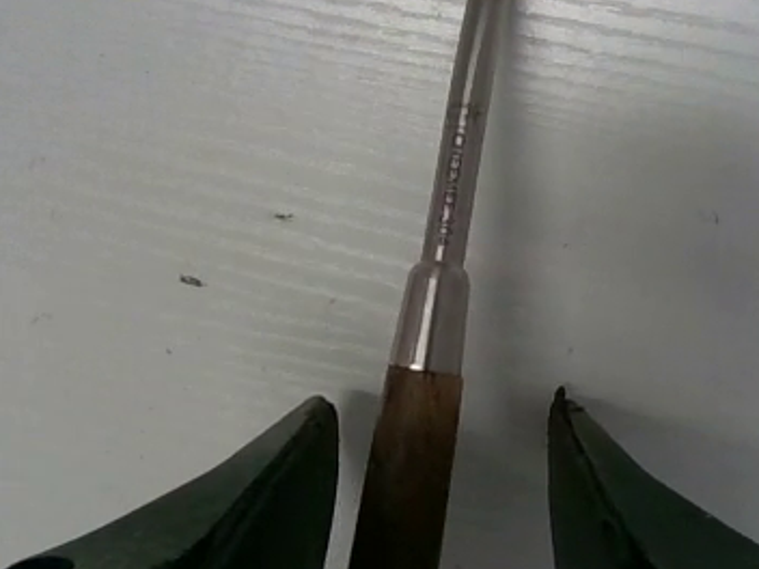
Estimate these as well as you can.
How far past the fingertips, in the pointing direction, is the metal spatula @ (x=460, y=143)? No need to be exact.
approximately 1 in

